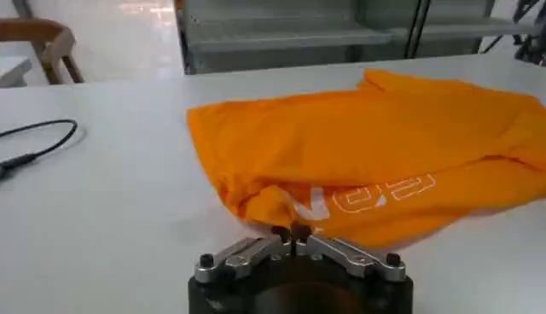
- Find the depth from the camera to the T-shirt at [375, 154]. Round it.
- Approx. 0.33 m.
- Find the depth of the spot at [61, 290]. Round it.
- Approx. 0.20 m.
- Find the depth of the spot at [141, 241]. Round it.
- Approx. 0.23 m.
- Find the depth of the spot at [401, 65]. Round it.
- Approx. 0.67 m.
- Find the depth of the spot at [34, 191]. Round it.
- Approx. 0.28 m.
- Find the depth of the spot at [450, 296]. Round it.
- Approx. 0.20 m.
